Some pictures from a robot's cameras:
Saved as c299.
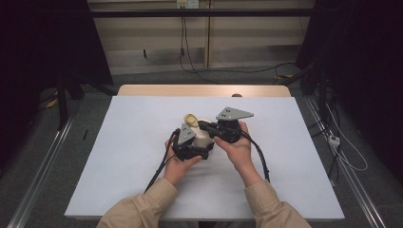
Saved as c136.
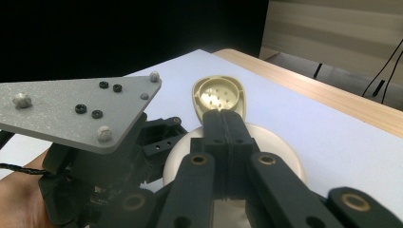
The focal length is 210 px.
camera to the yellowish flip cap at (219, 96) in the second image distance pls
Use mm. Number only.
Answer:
115
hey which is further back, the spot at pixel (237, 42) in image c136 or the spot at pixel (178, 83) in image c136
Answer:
spot at pixel (237, 42) in image c136
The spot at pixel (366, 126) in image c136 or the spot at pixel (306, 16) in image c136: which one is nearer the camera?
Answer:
spot at pixel (366, 126) in image c136
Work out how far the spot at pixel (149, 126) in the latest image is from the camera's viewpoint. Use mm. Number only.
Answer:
166
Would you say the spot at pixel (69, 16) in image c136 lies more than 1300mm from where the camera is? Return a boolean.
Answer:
false
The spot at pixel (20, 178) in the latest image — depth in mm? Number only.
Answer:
126
